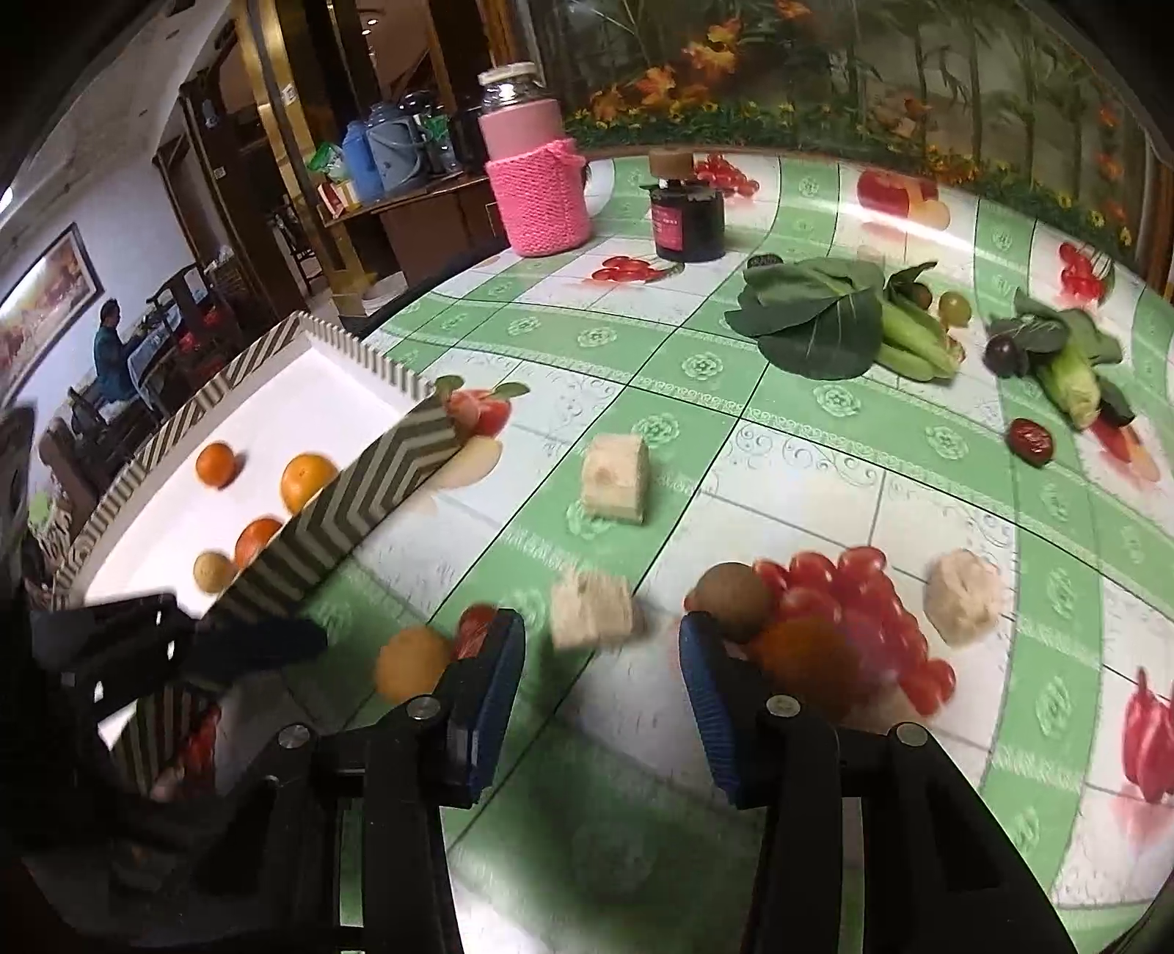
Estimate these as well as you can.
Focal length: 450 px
Compared with the beige block near (591, 611), which side edge of the frame is the blurred orange near (811, 654) closer to, right or left? Return JSON.
Answer:
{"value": "right"}
With columns numbered from the left edge, is the column shift that would bring the blurred orange near (811, 654) to the centre positive or negative? Return JSON.
Answer:
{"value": "negative"}
To focus on the pink-sleeved jar near (536, 191) instead of the brown kiwi near (731, 600), should a photographer set the lens nearer or farther? Return JSON.
Answer:
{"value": "farther"}
Under the convention that brightness falls off with distance from the lens in a depth image, which object shows up more dimly, the beige block near (591, 611) or the pink-sleeved jar near (536, 191)? Return JSON.
Answer:
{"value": "the pink-sleeved jar"}
